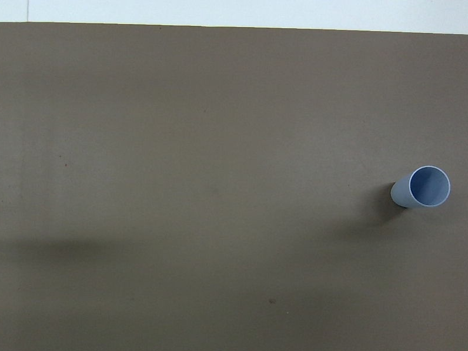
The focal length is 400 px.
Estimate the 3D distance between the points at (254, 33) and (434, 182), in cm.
48.8
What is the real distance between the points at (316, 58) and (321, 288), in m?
0.50
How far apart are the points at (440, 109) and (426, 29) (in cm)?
18.1
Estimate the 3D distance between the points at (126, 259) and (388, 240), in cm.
55.6
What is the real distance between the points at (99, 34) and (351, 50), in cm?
55.8
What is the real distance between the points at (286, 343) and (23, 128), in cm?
71.8
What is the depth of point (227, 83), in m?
0.88
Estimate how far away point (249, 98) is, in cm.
87.5
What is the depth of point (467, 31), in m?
0.89
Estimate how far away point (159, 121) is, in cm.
87.3
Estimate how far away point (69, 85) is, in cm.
87.7
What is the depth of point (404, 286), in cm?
84.2
